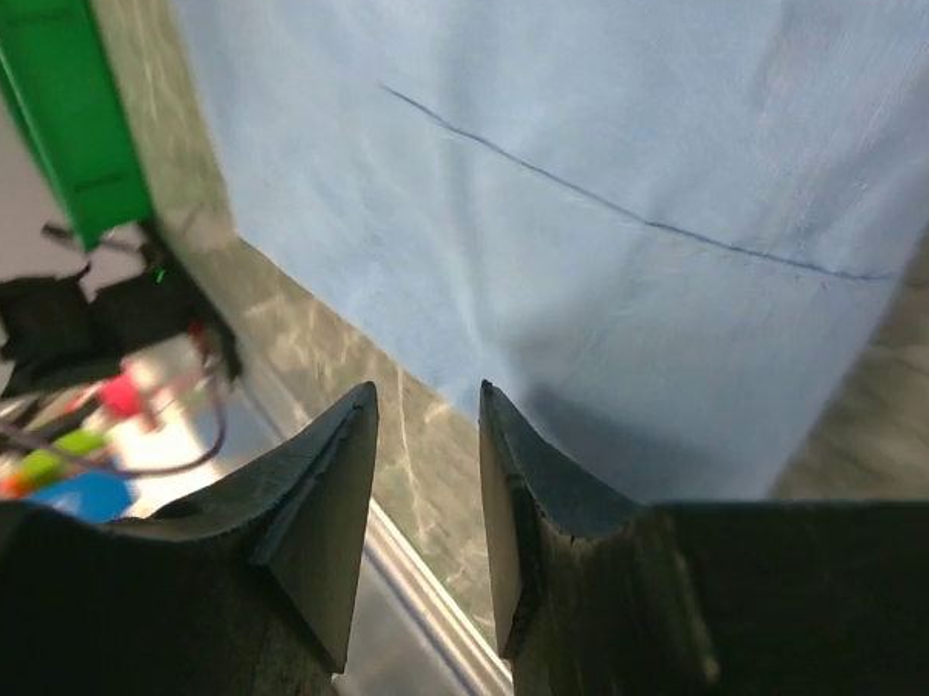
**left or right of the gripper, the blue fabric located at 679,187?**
right

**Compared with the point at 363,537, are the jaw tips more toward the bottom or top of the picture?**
top

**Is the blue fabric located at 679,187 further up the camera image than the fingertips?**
yes

